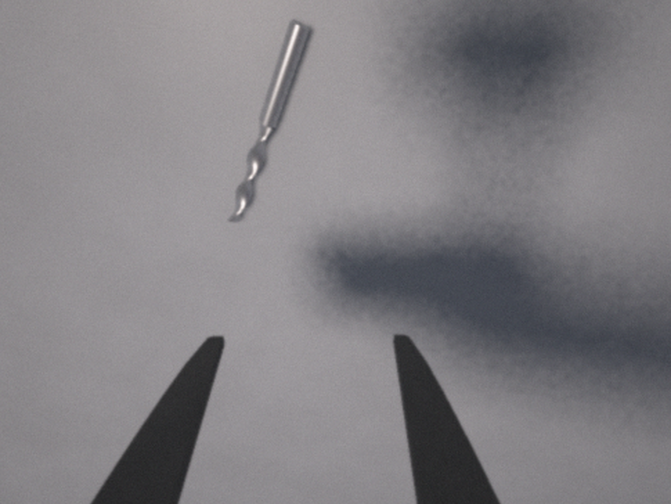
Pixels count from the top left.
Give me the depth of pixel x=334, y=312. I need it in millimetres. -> 243 millimetres
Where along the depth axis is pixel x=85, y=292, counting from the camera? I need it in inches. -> 9.5 inches
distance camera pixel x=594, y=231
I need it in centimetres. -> 20.9 centimetres
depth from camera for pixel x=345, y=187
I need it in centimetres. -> 19.9 centimetres
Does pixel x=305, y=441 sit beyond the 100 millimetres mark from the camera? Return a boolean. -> true
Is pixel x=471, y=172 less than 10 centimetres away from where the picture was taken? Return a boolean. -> false
